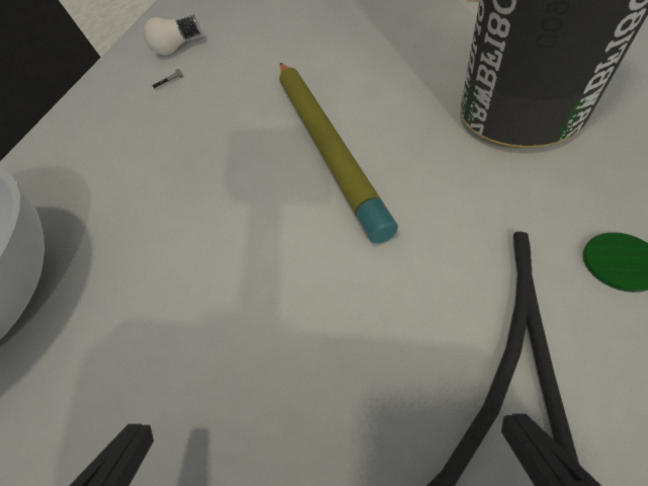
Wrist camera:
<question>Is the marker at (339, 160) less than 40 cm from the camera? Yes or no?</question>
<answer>yes</answer>
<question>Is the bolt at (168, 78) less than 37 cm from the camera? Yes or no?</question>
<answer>yes</answer>
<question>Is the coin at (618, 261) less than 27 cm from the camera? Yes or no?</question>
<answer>yes</answer>
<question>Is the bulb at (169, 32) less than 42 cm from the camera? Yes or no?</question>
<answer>yes</answer>
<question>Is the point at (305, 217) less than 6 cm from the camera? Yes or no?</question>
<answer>no</answer>
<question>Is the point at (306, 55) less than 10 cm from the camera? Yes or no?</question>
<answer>no</answer>
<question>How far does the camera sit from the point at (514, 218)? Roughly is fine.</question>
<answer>It's about 13 cm away.</answer>
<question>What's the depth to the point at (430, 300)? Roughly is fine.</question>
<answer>I'd estimate 12 cm.</answer>
